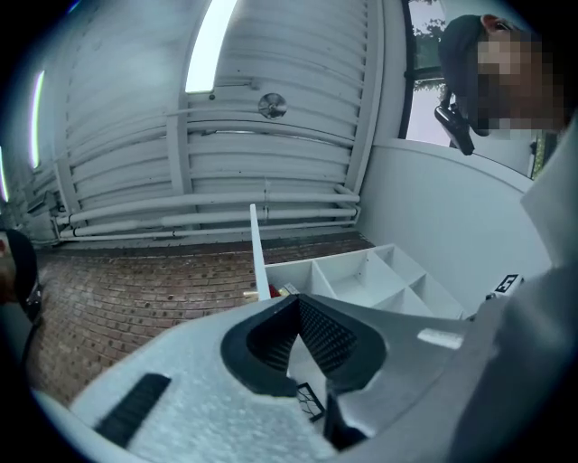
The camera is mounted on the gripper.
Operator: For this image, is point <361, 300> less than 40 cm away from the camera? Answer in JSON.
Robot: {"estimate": false}
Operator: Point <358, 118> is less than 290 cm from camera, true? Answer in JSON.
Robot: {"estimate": true}
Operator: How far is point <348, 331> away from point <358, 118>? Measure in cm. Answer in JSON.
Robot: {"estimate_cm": 194.4}
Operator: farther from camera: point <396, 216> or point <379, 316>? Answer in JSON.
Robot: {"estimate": "point <396, 216>"}
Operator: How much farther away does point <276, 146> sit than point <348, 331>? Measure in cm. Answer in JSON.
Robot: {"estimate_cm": 116.7}
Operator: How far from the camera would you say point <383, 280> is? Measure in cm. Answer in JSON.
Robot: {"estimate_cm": 69.3}
